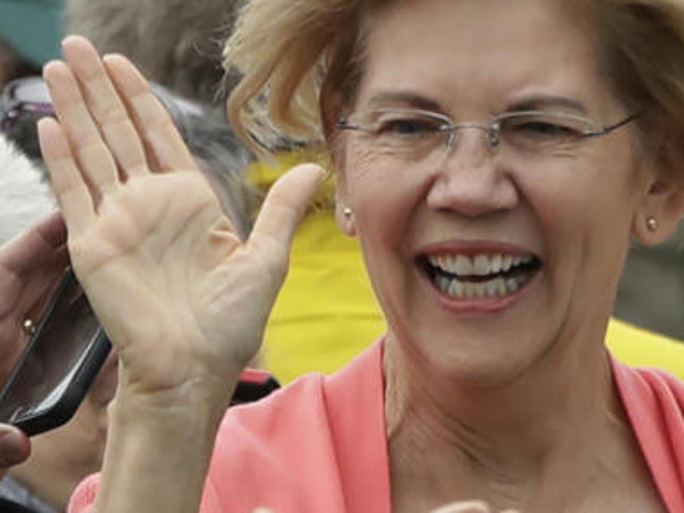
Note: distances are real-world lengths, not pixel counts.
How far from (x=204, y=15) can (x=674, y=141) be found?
173cm

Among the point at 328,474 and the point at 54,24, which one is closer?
the point at 328,474

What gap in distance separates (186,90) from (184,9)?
0.12m

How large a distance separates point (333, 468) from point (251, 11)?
64 centimetres

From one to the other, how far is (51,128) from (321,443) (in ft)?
2.16

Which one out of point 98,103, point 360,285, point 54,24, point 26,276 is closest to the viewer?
point 98,103

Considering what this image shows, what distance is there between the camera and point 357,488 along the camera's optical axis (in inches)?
220

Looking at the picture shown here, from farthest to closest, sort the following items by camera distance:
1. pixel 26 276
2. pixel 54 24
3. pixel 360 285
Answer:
1. pixel 54 24
2. pixel 360 285
3. pixel 26 276

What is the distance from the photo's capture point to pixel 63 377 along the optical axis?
6.05 meters

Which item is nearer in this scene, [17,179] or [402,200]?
[402,200]

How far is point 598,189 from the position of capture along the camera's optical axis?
579cm

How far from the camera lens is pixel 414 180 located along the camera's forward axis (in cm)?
566

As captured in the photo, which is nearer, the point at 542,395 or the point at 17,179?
the point at 542,395

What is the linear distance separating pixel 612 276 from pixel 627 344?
1.39 meters

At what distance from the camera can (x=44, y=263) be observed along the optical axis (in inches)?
244

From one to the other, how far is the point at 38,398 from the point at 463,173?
0.72 meters

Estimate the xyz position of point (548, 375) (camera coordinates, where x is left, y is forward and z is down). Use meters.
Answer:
(-0.23, 5.85, 0.13)

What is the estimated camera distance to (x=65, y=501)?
279 inches

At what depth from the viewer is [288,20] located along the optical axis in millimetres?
5819

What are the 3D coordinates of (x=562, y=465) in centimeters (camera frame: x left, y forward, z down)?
(-25, 585, 23)

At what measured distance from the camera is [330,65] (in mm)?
5946

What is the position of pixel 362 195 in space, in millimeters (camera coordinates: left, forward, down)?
(-23, 5727, -67)

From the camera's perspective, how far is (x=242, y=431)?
5623 millimetres
